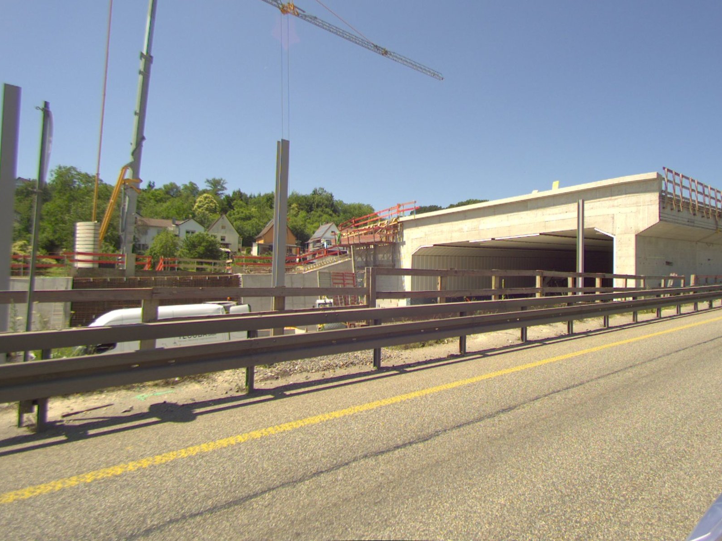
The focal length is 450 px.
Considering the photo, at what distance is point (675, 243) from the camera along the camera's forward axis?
84.4 feet

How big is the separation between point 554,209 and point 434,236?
9404mm

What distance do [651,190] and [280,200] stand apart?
20.4m

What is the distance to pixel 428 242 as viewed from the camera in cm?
3443

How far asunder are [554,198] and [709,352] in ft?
68.9

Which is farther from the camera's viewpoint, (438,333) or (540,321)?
(540,321)

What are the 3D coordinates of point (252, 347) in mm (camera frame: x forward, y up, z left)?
(17224, -2813, 4069)

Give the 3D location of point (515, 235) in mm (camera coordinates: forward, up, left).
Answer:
(28373, 2194, -9947)

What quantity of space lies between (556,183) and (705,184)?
27.6ft

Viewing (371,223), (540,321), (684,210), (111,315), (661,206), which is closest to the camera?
(540,321)

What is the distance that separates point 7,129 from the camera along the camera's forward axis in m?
7.62

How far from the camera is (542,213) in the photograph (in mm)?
26889

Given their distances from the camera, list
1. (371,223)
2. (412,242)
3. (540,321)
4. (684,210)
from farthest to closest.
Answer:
(371,223), (412,242), (684,210), (540,321)

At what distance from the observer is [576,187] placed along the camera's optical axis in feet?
81.8

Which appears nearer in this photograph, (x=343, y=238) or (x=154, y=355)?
(x=154, y=355)

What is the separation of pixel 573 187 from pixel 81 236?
34.5 metres

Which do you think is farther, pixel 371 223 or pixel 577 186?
pixel 371 223

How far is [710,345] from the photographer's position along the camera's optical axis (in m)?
8.50

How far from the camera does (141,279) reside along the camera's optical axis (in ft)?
93.4

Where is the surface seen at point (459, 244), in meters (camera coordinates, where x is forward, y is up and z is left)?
(35.38, 2.02, -7.85)

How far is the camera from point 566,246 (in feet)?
133

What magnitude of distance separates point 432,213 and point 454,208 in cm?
224

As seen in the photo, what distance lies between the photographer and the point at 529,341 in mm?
8895
